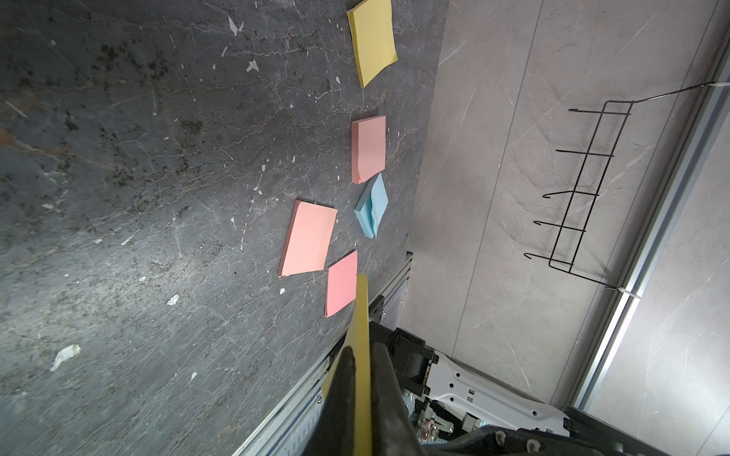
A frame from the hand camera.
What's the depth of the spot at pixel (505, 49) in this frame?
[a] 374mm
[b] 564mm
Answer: b
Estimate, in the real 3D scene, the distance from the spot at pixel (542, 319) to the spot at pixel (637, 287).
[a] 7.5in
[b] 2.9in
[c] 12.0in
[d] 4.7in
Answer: a
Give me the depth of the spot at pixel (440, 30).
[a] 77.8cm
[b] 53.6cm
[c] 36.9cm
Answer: b
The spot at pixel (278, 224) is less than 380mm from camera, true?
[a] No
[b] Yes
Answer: b
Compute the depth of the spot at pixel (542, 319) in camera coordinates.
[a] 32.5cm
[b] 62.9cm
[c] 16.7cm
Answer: b
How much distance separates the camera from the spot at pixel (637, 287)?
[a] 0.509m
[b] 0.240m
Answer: a
